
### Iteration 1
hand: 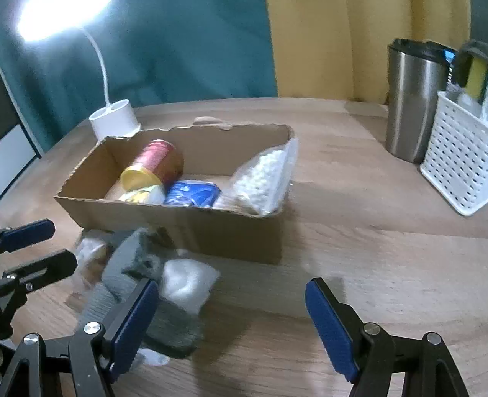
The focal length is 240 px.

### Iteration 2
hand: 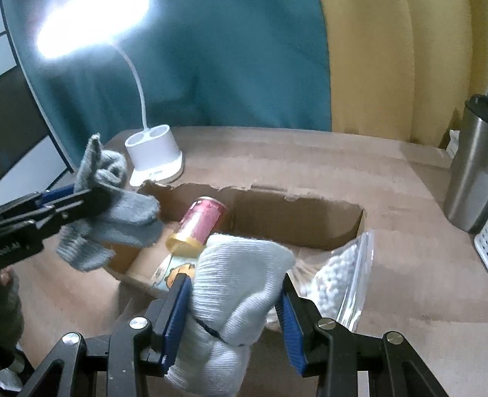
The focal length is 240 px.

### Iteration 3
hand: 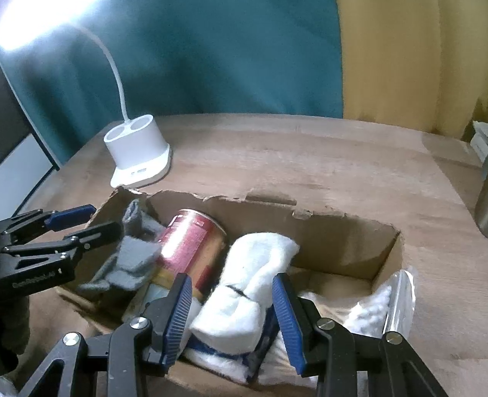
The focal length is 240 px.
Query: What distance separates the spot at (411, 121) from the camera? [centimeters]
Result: Roughly 30.6 cm.
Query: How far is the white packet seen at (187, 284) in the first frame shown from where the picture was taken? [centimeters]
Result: Close to 15.8 cm.
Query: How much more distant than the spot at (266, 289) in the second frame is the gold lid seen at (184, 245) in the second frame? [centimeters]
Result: The gold lid seen at (184, 245) in the second frame sits 11.3 cm further back.
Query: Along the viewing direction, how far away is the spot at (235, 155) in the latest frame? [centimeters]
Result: It's roughly 33.7 cm from the lens.
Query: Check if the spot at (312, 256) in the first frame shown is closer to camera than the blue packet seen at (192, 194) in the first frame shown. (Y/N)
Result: Y.
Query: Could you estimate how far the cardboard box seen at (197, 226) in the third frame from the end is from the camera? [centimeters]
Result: Estimated at 17.7 cm.
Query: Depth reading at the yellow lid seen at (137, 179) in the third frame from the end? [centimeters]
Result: Close to 23.6 cm.
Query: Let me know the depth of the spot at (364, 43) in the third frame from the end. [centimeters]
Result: Roughly 33.5 cm from the viewpoint.
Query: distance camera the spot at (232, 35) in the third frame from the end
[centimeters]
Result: It's roughly 39.0 cm from the lens.
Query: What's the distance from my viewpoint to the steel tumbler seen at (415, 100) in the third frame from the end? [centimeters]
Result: It's 21.6 cm away.
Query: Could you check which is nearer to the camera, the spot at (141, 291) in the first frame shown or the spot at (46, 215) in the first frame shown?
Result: Should be the spot at (141, 291) in the first frame shown.
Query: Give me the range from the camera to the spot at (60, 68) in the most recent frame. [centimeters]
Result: The depth is 41.4 cm.
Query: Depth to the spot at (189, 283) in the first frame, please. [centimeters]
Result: Estimated at 15.8 cm.
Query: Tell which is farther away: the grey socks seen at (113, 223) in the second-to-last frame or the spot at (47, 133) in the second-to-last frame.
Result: The spot at (47, 133) in the second-to-last frame lies farther out.
